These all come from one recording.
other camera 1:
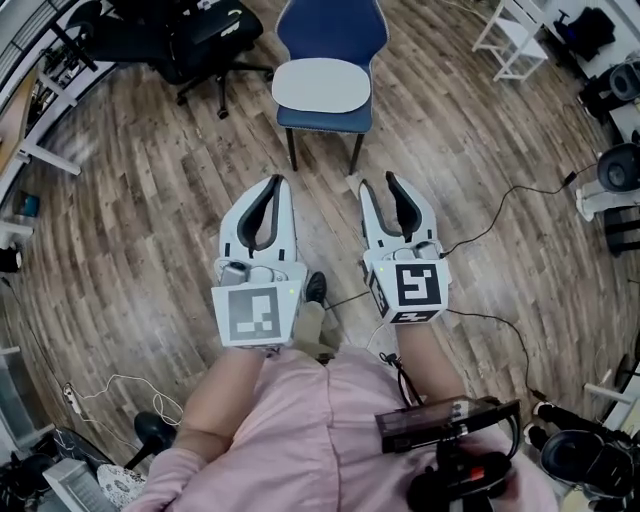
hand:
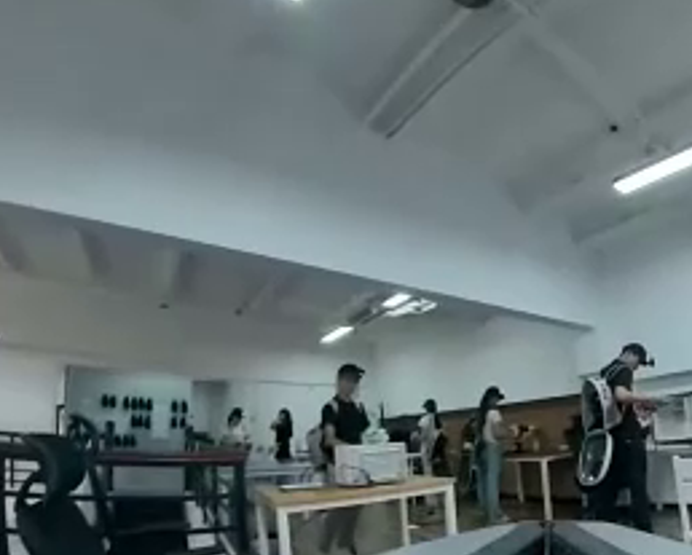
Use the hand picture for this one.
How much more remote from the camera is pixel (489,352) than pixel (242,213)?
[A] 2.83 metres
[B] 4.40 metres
[A]
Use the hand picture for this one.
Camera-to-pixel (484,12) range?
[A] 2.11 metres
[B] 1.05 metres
[A]
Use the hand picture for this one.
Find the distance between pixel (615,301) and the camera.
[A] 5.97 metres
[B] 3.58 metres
[B]
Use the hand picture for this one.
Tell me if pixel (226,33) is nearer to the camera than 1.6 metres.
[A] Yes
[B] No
[B]
